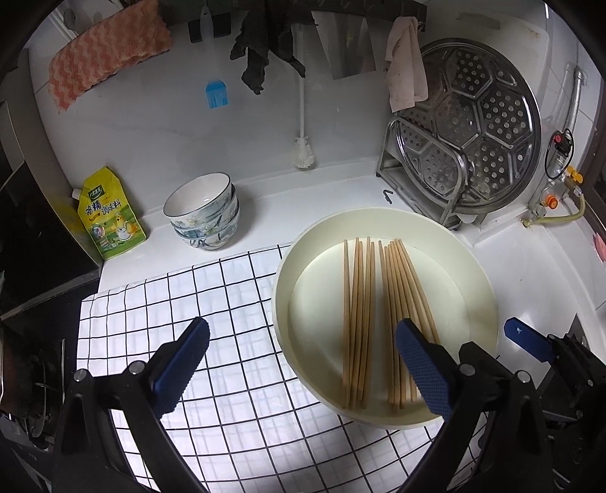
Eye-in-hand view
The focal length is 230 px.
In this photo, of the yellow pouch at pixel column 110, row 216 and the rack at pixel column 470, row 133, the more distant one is the yellow pouch.
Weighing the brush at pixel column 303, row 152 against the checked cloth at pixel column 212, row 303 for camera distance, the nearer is the checked cloth.
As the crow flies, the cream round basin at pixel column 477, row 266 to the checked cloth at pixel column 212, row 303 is 39.0 centimetres.
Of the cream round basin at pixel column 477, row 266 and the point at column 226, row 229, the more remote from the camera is the point at column 226, row 229.
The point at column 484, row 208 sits 27.8 centimetres from the camera.
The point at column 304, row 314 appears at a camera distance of 28.7 centimetres.
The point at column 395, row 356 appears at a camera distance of 24.5 centimetres.
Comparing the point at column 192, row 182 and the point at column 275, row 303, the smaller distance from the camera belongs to the point at column 275, row 303.
